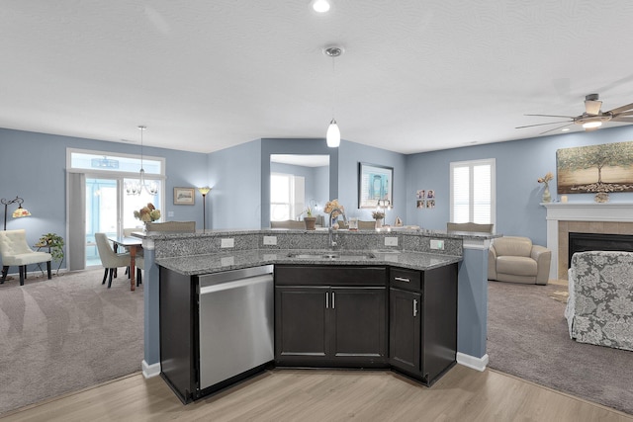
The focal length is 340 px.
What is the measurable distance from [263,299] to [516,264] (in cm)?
478

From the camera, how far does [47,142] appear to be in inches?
252

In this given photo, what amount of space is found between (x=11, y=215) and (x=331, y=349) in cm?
658

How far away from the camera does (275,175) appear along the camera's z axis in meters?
9.15

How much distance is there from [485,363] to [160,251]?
2744 millimetres

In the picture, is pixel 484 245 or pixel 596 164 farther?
pixel 596 164

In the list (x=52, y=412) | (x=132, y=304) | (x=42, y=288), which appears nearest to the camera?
(x=52, y=412)

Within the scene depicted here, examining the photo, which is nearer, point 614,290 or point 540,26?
point 540,26

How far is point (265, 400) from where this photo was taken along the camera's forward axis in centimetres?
230

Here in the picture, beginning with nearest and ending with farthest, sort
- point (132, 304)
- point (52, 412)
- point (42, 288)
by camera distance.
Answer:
point (52, 412), point (132, 304), point (42, 288)

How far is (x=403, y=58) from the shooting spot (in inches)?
121

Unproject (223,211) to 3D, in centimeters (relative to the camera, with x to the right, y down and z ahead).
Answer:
(-215, 0, 789)

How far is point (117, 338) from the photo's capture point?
3357 millimetres

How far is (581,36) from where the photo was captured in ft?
8.61

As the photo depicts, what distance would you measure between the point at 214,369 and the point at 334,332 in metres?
0.91

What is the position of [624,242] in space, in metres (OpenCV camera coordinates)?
(4.83, 0.50, 5.38)

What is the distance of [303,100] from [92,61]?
7.25ft

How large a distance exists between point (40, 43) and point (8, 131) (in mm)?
4491

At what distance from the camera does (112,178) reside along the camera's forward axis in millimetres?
7172

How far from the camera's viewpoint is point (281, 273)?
2676 millimetres

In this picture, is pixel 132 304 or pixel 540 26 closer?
pixel 540 26

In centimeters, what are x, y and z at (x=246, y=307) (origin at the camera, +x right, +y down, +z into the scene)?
(-51, 71, 250)

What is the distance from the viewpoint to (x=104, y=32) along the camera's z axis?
262 cm
